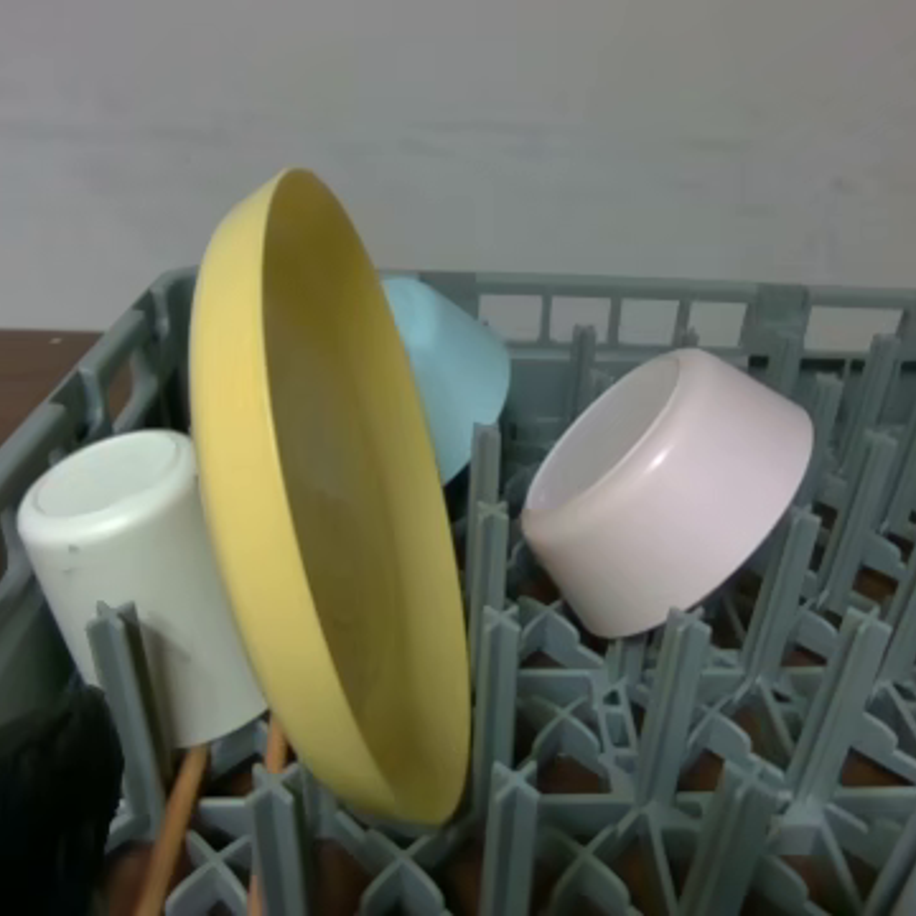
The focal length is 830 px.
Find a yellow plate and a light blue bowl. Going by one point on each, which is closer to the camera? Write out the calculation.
Yellow plate: pixel (326, 520), depth ≈ 27.6 cm
Light blue bowl: pixel (456, 352), depth ≈ 34.3 cm
Comparison: 27.6 < 34.3
Answer: yellow plate
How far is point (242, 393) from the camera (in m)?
0.159
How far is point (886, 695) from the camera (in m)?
0.309
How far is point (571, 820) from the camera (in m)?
0.261
